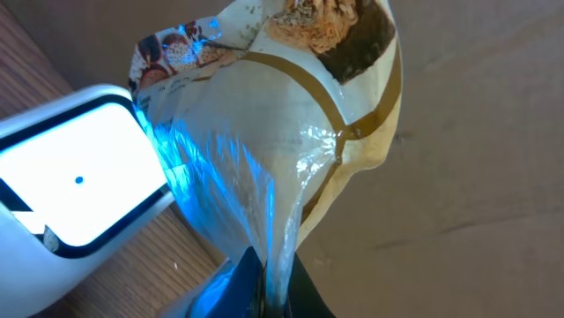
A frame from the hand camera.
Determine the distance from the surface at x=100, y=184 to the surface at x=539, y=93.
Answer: 27.3cm
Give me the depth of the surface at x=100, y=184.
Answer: 16.4cm
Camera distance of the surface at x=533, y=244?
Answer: 22.7cm
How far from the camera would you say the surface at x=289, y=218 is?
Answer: 8.5cm
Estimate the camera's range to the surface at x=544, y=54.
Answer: 16.9cm
